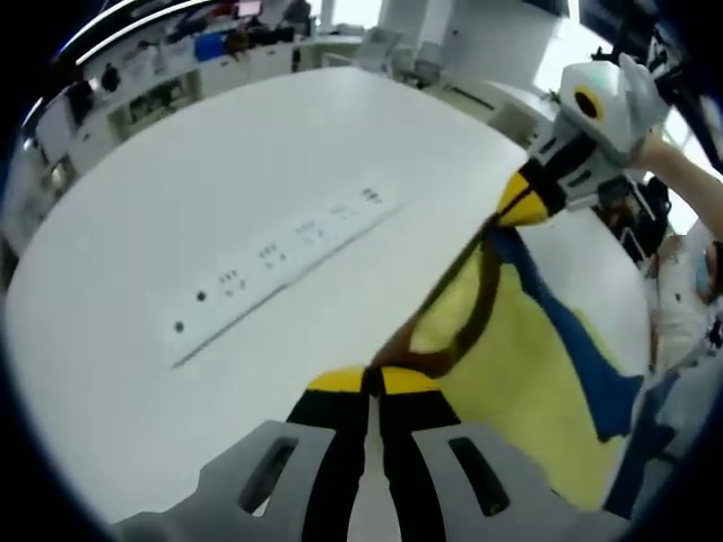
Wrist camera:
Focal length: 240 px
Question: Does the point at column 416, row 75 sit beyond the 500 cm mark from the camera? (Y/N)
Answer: N.

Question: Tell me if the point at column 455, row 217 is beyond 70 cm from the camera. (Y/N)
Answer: N.

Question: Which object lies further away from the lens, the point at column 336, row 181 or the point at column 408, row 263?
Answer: The point at column 336, row 181.

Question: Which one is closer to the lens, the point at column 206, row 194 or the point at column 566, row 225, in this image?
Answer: The point at column 206, row 194.

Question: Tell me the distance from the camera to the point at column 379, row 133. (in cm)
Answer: 34.7 cm.

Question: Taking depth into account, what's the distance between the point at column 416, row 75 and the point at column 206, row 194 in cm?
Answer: 325.4 cm.

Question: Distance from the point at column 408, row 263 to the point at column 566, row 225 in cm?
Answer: 34.4 cm.

